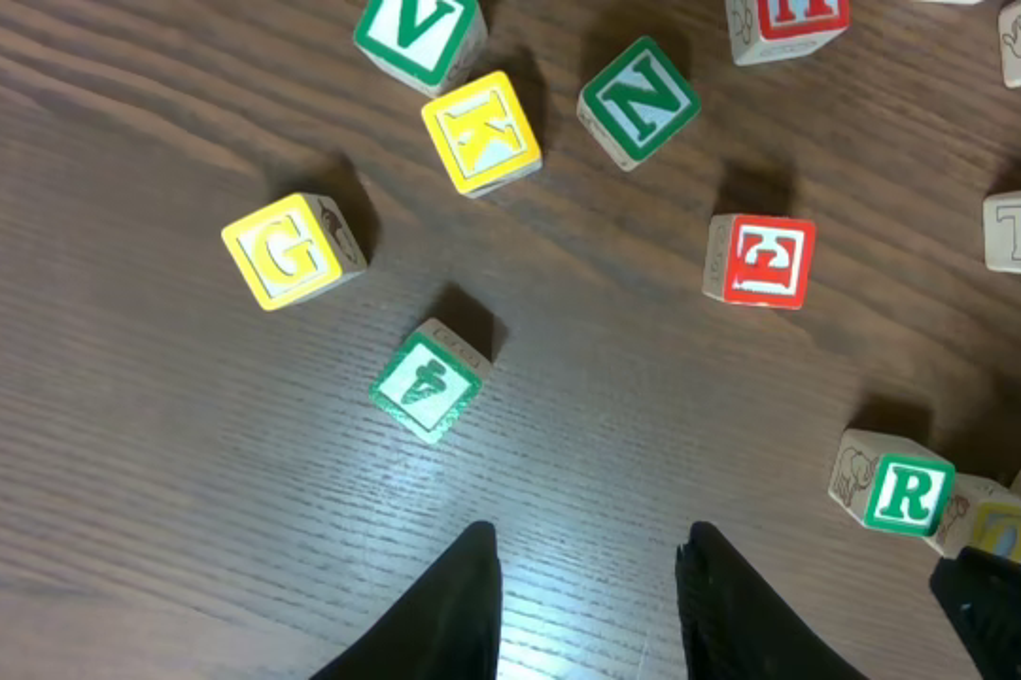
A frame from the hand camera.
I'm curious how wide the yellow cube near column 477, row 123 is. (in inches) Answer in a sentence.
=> From the image, the width of the yellow cube near column 477, row 123 is estimated at 1.2 in.
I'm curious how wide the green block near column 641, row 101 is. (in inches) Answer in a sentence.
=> From the image, the width of the green block near column 641, row 101 is estimated at 1.3 in.
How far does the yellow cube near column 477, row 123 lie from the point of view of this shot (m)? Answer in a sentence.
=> The yellow cube near column 477, row 123 appears at a camera distance of 0.196 m.
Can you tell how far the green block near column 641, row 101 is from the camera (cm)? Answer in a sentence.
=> The z-distance from the camera to the green block near column 641, row 101 is 19.8 cm.
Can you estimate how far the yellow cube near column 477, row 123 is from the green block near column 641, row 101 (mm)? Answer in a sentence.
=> The straight-line distance between the green block near column 641, row 101 and the yellow cube near column 477, row 123 is 53 mm.
